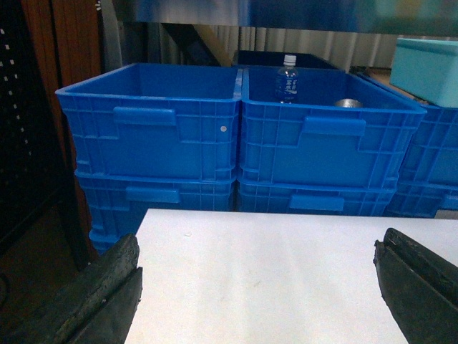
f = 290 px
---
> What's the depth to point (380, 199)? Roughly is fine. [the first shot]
The distance between the lens and point (380, 199) is 570 mm.
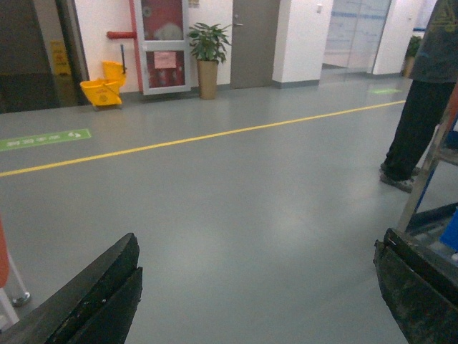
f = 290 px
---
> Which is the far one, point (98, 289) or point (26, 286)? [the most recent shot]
Of point (98, 289) and point (26, 286), the more remote from the camera is point (26, 286).
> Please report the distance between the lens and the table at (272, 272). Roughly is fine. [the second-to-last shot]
In camera coordinates, the table at (272, 272) has a depth of 432 mm.
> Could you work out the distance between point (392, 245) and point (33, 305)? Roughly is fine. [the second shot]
Measured point to point, point (392, 245) and point (33, 305) are 1462 mm apart.
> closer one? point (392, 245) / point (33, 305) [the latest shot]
Of point (33, 305) and point (392, 245), the one nearer the lens is point (392, 245).
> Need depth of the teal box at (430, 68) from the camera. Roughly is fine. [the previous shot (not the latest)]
In camera coordinates, the teal box at (430, 68) has a depth of 533 mm.
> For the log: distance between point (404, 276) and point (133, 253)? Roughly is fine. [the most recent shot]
The actual distance between point (404, 276) and point (133, 253) is close to 85 mm.
